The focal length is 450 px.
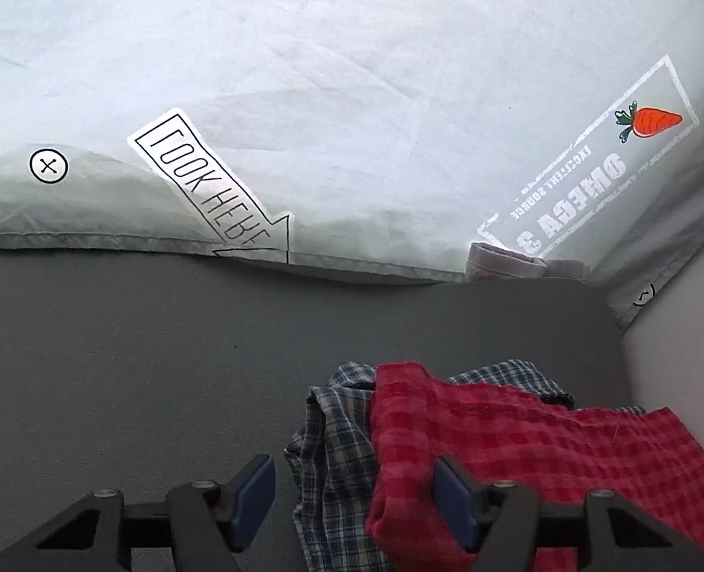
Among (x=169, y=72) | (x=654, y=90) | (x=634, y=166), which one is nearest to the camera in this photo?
(x=169, y=72)

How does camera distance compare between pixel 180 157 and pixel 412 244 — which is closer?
pixel 180 157

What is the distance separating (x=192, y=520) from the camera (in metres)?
0.077

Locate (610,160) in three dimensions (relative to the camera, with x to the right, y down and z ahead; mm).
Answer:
(210, -111, 317)

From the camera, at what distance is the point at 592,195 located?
13.50 inches

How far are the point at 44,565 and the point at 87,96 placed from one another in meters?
0.272

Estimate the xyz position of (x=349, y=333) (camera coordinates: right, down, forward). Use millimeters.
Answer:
(-2, 35, 329)

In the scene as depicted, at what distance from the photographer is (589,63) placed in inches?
9.94

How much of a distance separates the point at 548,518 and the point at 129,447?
0.706 feet

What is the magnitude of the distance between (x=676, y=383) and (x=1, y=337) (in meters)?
0.479

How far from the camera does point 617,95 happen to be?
271 millimetres

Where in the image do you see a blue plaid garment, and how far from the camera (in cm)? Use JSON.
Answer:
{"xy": [337, 481], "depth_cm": 19.2}

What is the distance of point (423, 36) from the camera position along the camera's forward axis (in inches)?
9.42

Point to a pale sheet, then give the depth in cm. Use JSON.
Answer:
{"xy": [294, 73], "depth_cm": 25.1}

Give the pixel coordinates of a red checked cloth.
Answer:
(553,463)

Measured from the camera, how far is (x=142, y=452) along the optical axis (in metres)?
0.216

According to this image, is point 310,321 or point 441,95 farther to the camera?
point 310,321

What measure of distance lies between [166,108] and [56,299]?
145 mm

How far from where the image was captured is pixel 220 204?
323 millimetres

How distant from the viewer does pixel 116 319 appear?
0.876 feet
